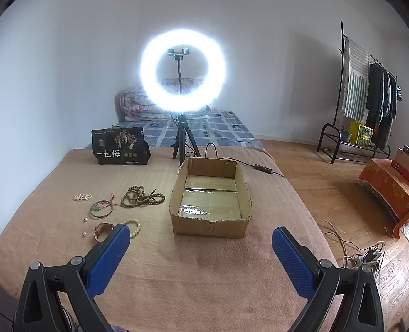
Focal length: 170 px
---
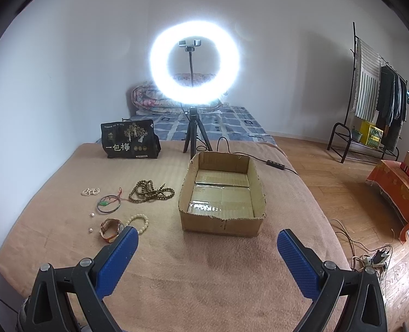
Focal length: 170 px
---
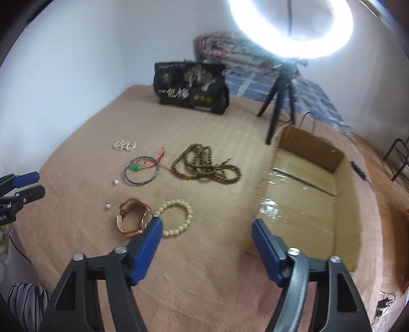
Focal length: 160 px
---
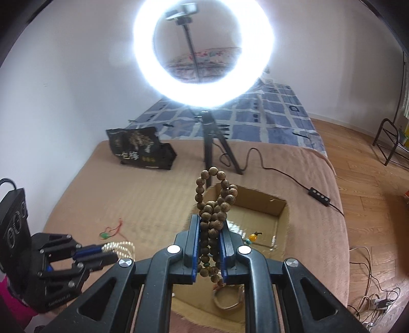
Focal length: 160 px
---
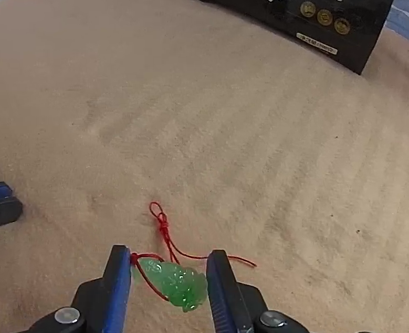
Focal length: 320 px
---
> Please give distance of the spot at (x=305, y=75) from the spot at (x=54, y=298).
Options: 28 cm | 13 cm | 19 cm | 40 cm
28 cm
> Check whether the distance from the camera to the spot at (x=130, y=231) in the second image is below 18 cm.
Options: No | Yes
Yes
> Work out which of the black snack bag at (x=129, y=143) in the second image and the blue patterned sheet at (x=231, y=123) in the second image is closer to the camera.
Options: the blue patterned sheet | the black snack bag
the black snack bag
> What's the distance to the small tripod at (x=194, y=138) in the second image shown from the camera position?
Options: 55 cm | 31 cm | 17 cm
55 cm
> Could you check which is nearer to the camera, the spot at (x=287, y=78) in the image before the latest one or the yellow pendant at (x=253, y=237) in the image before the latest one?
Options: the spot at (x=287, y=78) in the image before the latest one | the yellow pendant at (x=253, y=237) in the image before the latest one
the yellow pendant at (x=253, y=237) in the image before the latest one
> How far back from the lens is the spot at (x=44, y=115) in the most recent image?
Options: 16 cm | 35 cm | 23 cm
23 cm
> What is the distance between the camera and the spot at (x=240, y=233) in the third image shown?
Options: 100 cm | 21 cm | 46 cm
21 cm
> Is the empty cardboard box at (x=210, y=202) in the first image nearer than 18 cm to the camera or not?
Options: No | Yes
No
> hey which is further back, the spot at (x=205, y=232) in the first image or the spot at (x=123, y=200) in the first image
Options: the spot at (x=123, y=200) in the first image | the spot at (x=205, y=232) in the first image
the spot at (x=123, y=200) in the first image
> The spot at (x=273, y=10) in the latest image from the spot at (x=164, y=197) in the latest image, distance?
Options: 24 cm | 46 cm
24 cm
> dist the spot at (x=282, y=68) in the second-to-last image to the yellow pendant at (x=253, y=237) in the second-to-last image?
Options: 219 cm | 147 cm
147 cm
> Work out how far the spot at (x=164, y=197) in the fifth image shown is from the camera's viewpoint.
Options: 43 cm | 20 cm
20 cm
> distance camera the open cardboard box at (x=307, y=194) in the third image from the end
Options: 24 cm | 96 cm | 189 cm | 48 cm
24 cm
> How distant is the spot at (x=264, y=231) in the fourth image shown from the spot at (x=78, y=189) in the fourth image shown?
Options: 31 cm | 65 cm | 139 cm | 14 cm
65 cm
